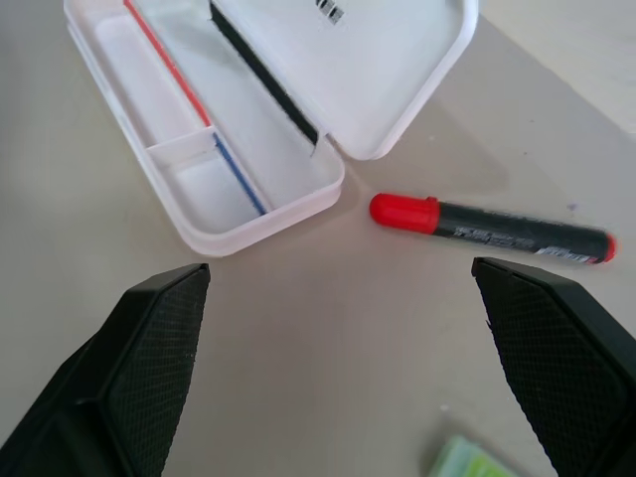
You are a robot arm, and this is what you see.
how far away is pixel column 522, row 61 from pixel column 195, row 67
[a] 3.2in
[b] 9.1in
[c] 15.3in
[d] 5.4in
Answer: b
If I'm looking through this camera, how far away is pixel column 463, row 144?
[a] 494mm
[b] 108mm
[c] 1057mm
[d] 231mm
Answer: d
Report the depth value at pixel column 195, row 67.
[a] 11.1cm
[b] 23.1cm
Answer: b
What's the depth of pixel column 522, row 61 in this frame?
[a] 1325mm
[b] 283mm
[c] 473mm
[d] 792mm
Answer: b
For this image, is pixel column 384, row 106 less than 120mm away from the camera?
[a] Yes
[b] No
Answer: b
